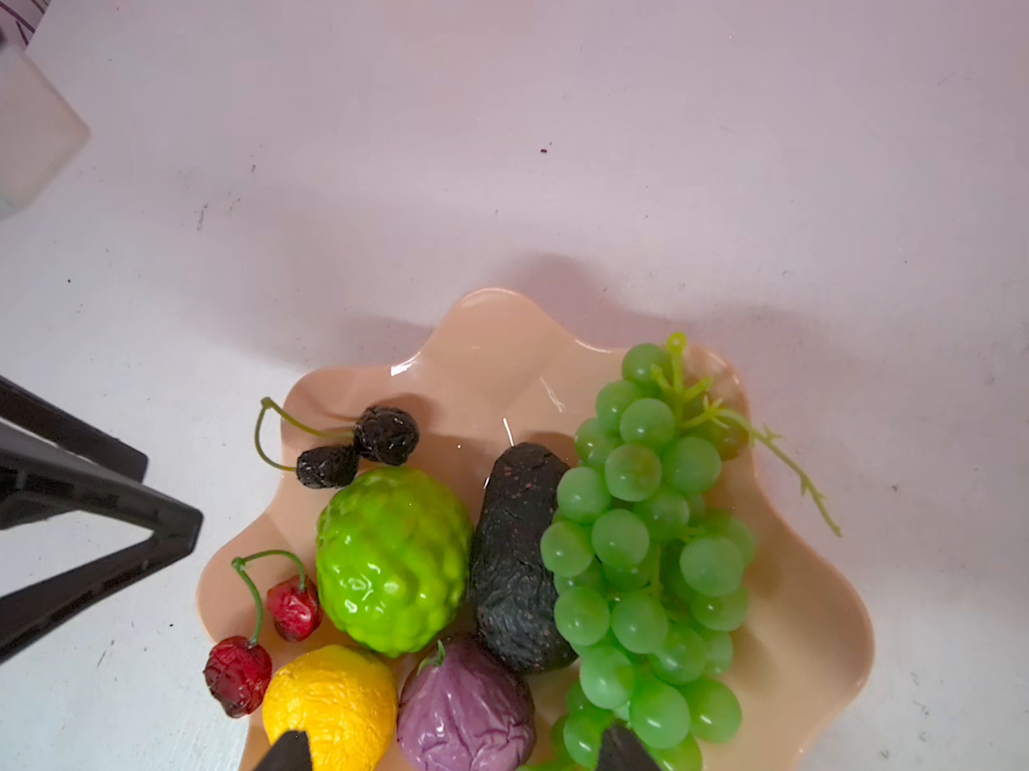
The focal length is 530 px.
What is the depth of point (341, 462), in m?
0.24
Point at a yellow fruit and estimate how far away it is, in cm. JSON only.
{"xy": [334, 698], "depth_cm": 20.1}
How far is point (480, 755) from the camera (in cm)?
19.7
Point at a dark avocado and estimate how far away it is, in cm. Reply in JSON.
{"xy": [512, 593], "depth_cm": 20.6}
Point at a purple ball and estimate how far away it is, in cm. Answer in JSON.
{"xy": [465, 731], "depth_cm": 19.8}
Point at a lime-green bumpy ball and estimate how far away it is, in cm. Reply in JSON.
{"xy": [392, 530], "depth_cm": 20.7}
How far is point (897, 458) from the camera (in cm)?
23.3
